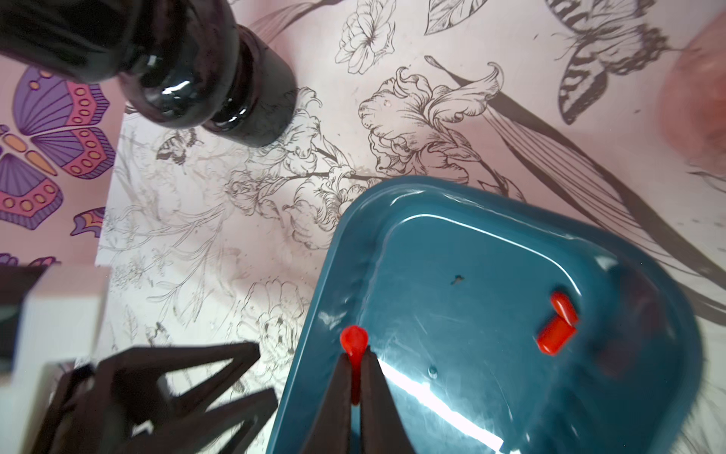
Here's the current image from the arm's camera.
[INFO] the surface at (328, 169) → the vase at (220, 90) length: 100 millimetres
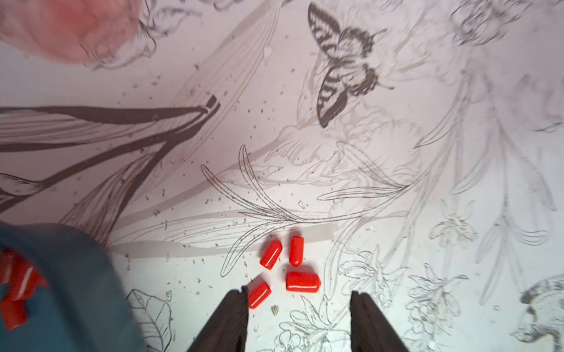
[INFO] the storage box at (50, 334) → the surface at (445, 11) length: 344 millimetres
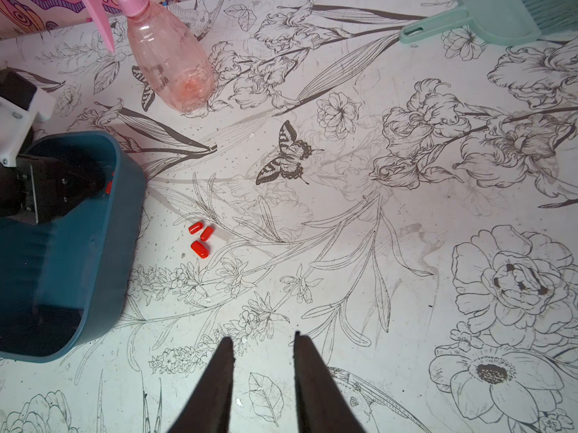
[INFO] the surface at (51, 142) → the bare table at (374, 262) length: 426 millimetres
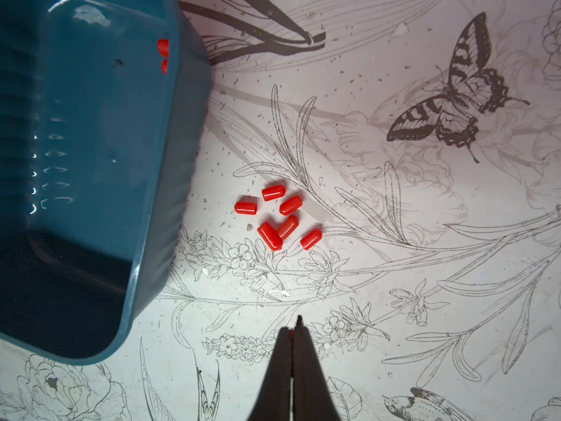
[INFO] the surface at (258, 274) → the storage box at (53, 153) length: 203 millimetres
